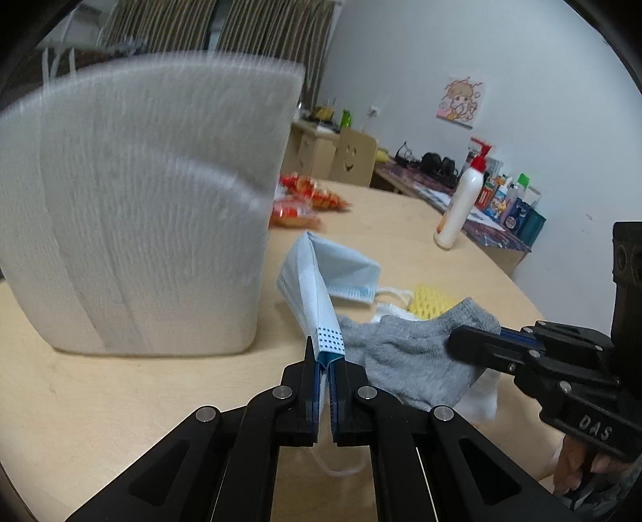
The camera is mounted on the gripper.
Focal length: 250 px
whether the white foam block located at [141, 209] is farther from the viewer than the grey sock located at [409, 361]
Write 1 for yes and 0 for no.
0
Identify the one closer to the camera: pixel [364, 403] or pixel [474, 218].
pixel [364, 403]
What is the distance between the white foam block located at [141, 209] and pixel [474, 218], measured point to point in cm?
83.0
